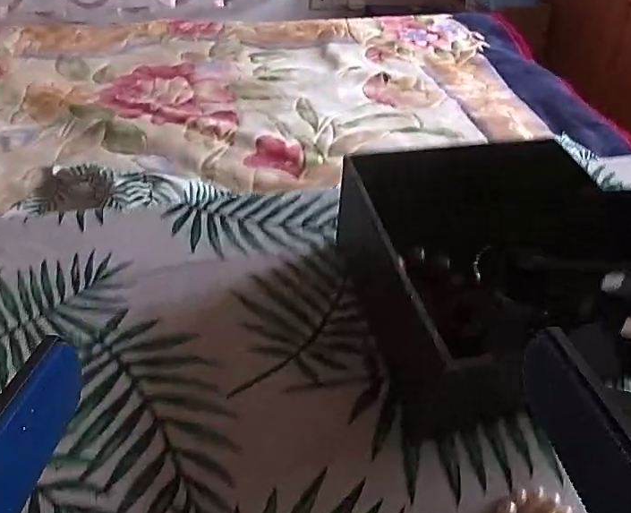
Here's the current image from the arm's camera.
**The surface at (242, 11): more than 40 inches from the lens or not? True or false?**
True.

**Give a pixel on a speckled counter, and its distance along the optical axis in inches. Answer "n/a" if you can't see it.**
n/a

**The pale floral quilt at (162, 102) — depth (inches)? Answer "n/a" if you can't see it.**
38.7 inches.

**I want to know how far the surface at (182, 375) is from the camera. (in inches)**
9.3 inches.

